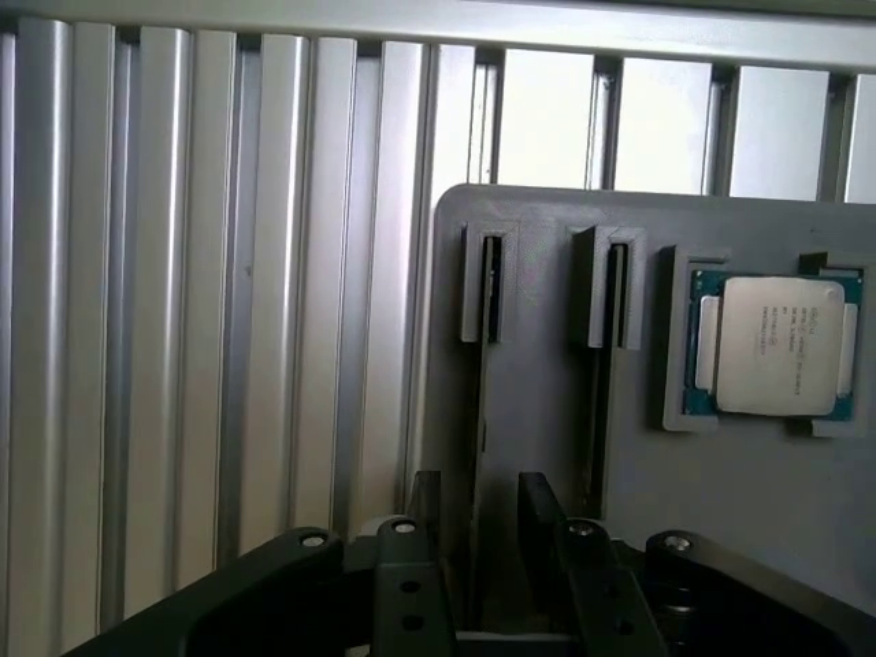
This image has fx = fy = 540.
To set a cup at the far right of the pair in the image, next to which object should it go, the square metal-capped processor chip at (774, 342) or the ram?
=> The square metal-capped processor chip.
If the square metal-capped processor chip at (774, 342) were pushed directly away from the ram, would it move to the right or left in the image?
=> Right.
